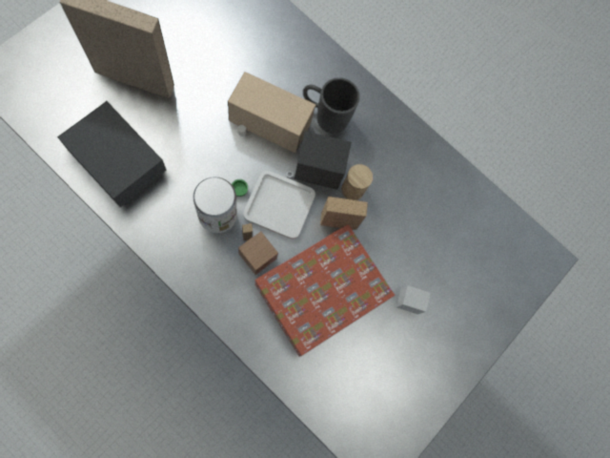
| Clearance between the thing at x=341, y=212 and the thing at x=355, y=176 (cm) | 3.3 |
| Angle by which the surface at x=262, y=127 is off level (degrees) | 90 |
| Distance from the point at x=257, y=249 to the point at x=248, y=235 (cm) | 3.7 |
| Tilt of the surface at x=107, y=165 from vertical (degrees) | 90 |
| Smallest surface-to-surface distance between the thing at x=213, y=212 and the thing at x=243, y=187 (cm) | 1.2 |
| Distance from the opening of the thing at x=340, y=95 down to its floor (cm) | 9.5 |
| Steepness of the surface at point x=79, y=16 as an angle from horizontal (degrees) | 90 |
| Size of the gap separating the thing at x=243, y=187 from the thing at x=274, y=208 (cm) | 0.9 |
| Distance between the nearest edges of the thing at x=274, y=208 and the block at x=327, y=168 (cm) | 0.7 |
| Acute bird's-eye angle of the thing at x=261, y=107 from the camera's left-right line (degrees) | 25 |
